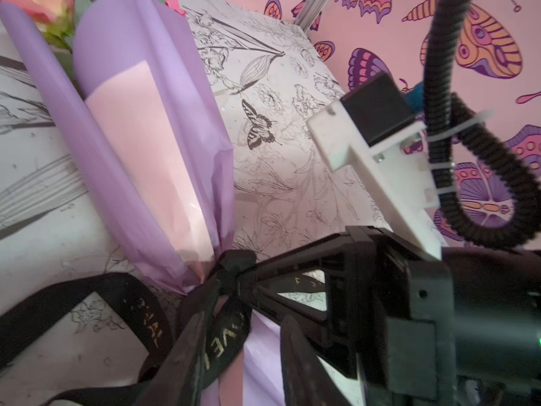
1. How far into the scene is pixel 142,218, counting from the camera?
About 144mm.
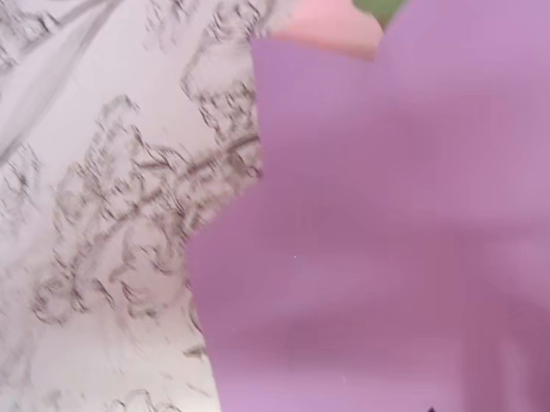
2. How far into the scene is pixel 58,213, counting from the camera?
About 387mm.
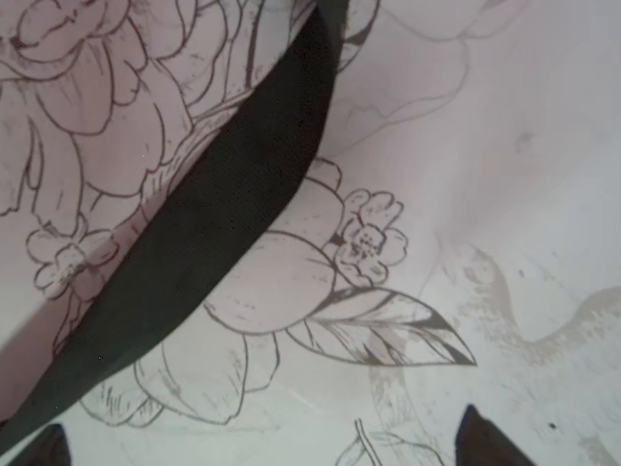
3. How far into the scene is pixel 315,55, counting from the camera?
About 111mm.
